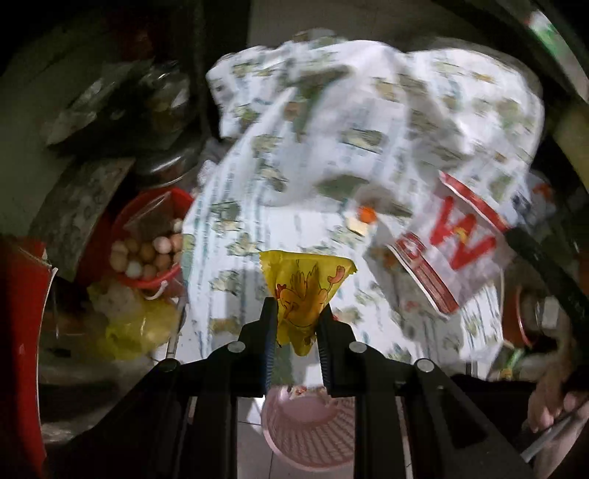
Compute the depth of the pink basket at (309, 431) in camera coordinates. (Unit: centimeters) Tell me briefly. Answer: About 41 cm from the camera.
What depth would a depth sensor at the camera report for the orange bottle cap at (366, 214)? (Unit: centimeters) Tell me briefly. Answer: It's 37 cm away.
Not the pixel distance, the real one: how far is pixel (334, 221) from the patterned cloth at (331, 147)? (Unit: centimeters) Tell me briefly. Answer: Looks like 14 cm.
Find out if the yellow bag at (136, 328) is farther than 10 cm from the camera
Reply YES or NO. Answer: YES.
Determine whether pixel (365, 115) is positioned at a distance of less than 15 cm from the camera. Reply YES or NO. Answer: NO.
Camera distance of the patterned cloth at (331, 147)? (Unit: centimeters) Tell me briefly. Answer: Its depth is about 23 cm.
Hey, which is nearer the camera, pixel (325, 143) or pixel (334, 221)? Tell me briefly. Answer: Closer: pixel (325, 143)
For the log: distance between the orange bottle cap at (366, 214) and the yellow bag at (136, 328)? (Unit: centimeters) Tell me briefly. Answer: It's about 47 cm.
